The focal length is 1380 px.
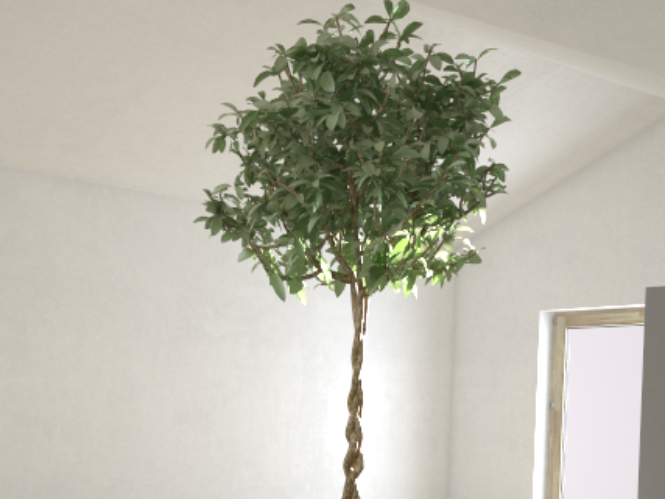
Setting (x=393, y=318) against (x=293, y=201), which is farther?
(x=393, y=318)

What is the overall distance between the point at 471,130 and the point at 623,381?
8436mm

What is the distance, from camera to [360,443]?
3434 millimetres

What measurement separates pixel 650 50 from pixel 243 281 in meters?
4.97

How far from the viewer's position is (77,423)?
32.4ft

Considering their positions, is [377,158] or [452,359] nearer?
[377,158]

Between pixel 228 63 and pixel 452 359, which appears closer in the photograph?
pixel 228 63

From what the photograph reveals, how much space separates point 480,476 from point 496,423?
1.64ft

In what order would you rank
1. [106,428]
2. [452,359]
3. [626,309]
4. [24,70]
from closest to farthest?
[24,70] → [106,428] → [626,309] → [452,359]

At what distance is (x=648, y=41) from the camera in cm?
667

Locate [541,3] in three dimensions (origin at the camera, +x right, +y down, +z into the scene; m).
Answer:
(0.96, -1.12, 6.67)

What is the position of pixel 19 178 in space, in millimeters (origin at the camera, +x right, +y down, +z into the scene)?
(-2179, -482, 9748)

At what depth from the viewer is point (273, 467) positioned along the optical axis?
1108 cm

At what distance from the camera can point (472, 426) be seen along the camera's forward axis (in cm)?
1234

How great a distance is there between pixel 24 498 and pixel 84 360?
1.10 m

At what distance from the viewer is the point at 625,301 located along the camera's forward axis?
11324 mm

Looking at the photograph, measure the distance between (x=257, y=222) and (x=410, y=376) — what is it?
340 inches

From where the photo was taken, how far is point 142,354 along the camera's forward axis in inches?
406

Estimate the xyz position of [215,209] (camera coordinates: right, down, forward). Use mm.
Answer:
(-295, -96, 3529)

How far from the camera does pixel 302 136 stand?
125 inches

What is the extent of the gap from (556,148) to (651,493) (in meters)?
2.86

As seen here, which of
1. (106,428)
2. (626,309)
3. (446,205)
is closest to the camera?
(446,205)

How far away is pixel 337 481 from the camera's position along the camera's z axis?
11.5 m
